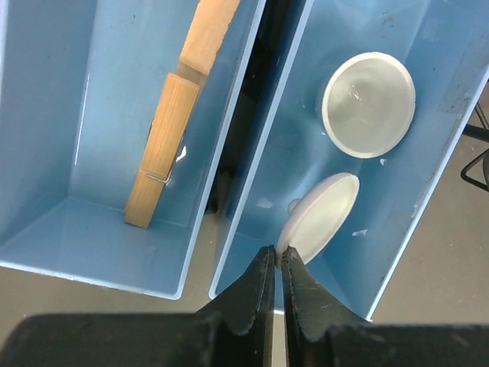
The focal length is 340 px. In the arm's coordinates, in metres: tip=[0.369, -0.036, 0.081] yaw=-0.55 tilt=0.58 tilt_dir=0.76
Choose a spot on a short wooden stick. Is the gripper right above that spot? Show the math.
Short wooden stick: pixel (162, 150)
Where the gripper would land: (262, 213)
Offset right in the picture: about -0.048 m
Offset up in the picture: about 0.044 m
Picture right, in the arm's axes = (cos(yaw), sin(yaw)) = (cos(-0.55), sin(-0.55)) = (0.853, -0.523)
Picture up, in the arm's axes = (-sin(yaw), cos(yaw)) = (0.523, 0.853)
Move = offset right * picture right + offset up * picture up = -0.048 * (0.853, -0.523) + 0.044 * (0.523, 0.853) = (-0.018, 0.063) m
Target = tip + move = (0.369, -0.036) + (-0.018, 0.063) = (0.351, 0.027) m
Length of the move = sqrt((-0.018)^2 + 0.063^2) = 0.066 m
Lined up (within 0.02 m)? 0.066 >= 0.02, so no
